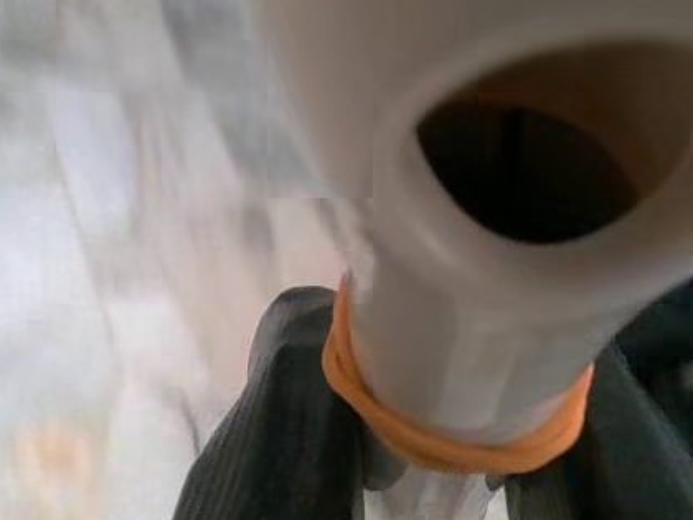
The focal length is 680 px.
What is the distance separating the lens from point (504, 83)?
0.073 metres

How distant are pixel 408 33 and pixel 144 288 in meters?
1.000

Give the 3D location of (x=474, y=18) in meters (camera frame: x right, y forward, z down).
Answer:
(0.012, 0.062, -0.022)

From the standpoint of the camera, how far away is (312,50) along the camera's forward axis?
6.7cm

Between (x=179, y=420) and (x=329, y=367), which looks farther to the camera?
(x=179, y=420)

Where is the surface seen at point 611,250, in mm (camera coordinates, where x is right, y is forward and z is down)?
(28, 69, -1)

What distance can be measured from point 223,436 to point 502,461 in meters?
0.028

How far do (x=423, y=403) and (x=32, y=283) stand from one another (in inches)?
38.52

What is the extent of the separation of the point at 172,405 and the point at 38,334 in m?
0.196

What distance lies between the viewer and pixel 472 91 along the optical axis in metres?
0.073

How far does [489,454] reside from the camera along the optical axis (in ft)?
0.212

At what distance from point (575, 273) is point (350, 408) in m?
0.027

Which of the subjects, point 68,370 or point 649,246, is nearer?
point 649,246

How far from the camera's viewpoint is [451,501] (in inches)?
3.05

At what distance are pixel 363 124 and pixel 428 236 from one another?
0.013 metres

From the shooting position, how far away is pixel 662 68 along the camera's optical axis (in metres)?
0.065

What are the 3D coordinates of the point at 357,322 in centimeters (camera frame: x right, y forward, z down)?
(0.1, 6.5, 0.6)

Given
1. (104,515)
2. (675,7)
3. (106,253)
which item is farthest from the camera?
(106,253)

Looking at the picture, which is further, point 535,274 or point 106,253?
point 106,253

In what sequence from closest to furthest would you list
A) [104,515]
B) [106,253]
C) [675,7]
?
[675,7] < [104,515] < [106,253]

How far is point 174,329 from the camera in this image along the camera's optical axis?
99.0 cm

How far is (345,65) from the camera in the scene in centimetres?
6.6

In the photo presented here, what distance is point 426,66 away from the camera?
6.5 centimetres
